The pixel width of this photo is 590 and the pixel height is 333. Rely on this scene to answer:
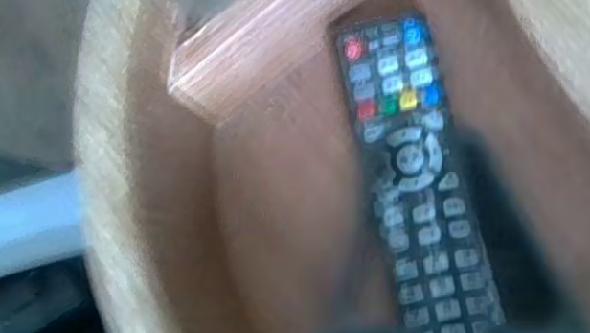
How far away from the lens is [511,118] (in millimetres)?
304

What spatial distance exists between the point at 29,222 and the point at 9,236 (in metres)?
0.023

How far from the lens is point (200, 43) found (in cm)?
28.4

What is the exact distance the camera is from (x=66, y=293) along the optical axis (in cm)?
62.7

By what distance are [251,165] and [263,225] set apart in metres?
0.032

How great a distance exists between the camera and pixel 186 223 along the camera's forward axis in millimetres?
289

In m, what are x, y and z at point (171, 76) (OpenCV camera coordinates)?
(-0.054, -0.041, 0.285)

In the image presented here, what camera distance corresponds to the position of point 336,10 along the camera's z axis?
0.303 m

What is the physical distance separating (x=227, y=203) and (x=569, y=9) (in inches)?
7.54

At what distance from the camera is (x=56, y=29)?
0.956 m

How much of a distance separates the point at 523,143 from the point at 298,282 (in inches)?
5.27

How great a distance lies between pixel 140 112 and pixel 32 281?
441mm

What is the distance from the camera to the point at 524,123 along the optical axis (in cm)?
30.4

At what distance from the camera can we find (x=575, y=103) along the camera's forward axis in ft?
0.693

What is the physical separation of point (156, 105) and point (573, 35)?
17.3 centimetres

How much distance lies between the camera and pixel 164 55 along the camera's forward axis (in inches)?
10.99

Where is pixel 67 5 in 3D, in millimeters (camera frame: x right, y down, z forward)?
(-335, -240, 957)

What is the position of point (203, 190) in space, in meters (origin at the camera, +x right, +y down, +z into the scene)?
(-0.044, 0.012, 0.315)
